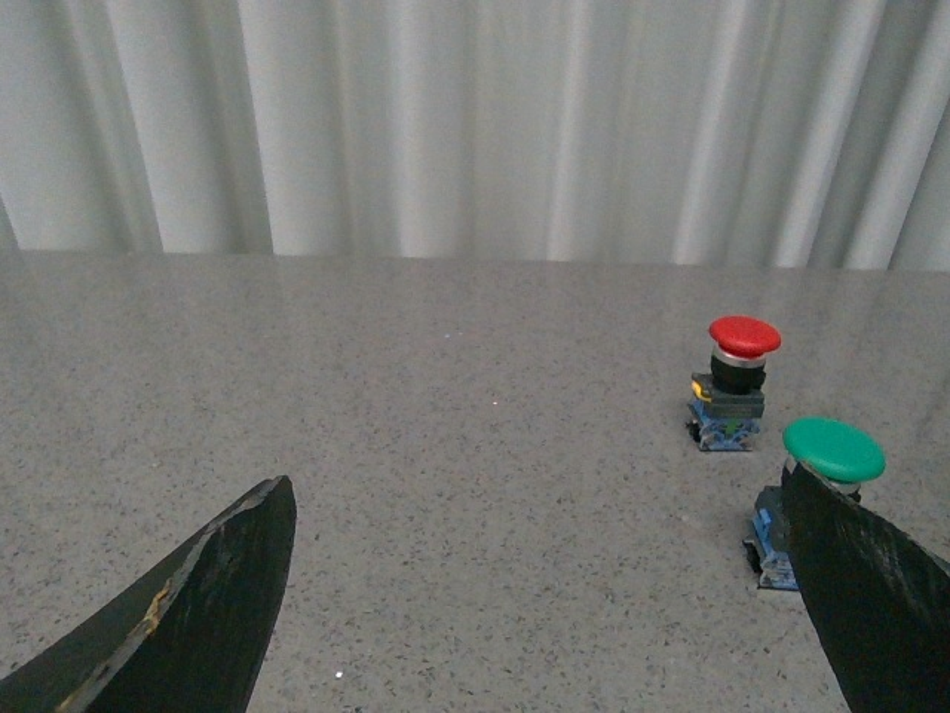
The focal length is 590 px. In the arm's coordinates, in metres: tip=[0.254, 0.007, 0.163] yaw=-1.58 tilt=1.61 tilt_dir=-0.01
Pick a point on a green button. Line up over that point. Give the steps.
Green button: pixel (831, 450)
Going straight down, the gripper lands: below the image
Offset right in the image ≈ 0.140 m
Offset up in the image ≈ 0.117 m
Image right, in the arm's axes = (cos(yaw), sin(yaw)) = (cos(-1.58), sin(-1.58)) = (-0.009, -1.000)
Image up, in the arm's axes = (-sin(yaw), cos(yaw)) = (1.000, -0.009)
Move = offset right × image right + offset up × image up = 0.140 × (-0.009, -1.000) + 0.117 × (1.000, -0.009) = (0.116, -0.141) m
Target = tip + move = (0.254, 0.007) + (0.116, -0.141) = (0.370, -0.134) m
Distance to move = √(0.116² + (-0.141)²) = 0.183 m
Lined up already (within 0.02 m)? 0.183 ≥ 0.02, so no
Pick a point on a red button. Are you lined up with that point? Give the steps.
Red button: pixel (742, 336)
Going straight down, the gripper lands: below the image
Offset right in the image ≈ 0.141 m
Offset up in the image ≈ 0.215 m
Image right, in the arm's axes = (cos(yaw), sin(yaw)) = (cos(-1.58), sin(-1.58)) = (-0.009, -1.000)
Image up, in the arm's axes = (-sin(yaw), cos(yaw)) = (1.000, -0.009)
Move = offset right × image right + offset up × image up = 0.141 × (-0.009, -1.000) + 0.215 × (1.000, -0.009) = (0.214, -0.143) m
Target = tip + move = (0.254, 0.007) + (0.214, -0.143) = (0.468, -0.136) m
Distance to move = √(0.214² + (-0.143)²) = 0.257 m
Lined up (within 0.02 m)? 0.257 ≥ 0.02, so no
